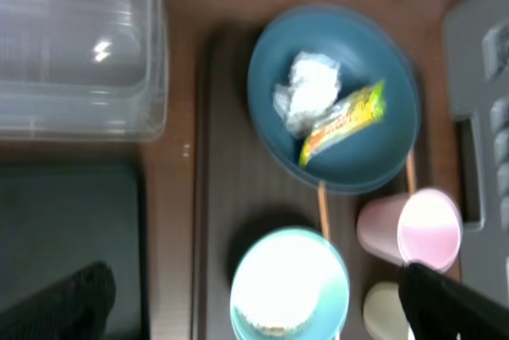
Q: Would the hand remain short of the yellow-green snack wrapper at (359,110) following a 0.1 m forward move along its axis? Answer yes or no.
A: Yes
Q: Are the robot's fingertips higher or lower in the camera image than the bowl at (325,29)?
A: Lower
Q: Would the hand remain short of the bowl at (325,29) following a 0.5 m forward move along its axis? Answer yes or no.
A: No
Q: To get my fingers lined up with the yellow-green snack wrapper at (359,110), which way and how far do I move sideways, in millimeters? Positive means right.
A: +121
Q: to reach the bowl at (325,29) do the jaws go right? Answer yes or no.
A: Yes
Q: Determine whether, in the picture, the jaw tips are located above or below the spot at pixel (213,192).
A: Below
